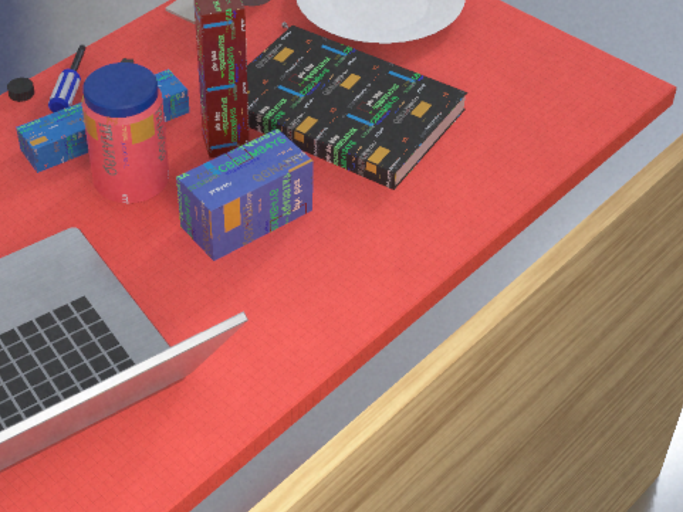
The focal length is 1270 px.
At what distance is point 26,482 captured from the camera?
1096mm

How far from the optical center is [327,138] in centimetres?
138.5

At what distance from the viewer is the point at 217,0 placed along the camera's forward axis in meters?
1.273

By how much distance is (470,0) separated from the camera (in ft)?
5.299

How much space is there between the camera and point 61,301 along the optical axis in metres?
1.227

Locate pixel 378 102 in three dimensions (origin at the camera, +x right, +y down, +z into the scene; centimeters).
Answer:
(4.2, -17.3, 143.0)

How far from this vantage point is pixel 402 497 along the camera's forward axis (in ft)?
3.707

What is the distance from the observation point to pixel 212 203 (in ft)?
4.072

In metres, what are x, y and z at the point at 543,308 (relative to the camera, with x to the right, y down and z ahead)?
(0.180, 0.047, 1.155)

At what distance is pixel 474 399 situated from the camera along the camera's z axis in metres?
1.142
